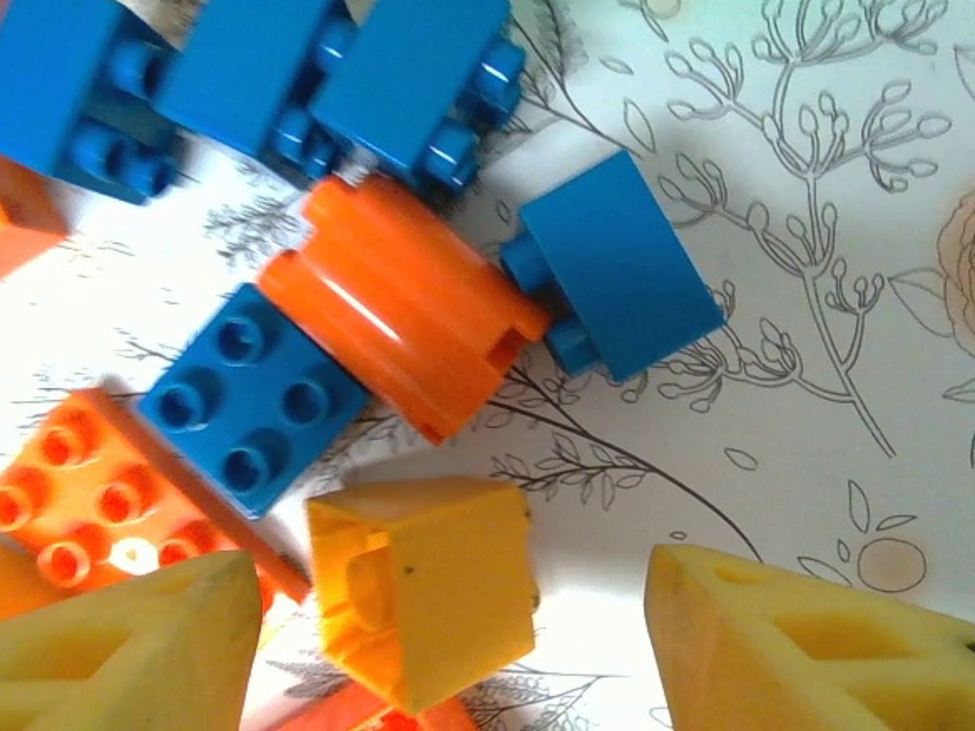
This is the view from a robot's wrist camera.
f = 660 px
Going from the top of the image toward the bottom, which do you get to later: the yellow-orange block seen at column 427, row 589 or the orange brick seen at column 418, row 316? The yellow-orange block
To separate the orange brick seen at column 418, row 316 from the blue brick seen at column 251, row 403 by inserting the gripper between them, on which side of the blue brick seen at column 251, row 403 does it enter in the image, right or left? Right
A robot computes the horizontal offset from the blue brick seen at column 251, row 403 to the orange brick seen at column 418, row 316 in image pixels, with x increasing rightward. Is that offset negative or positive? Positive
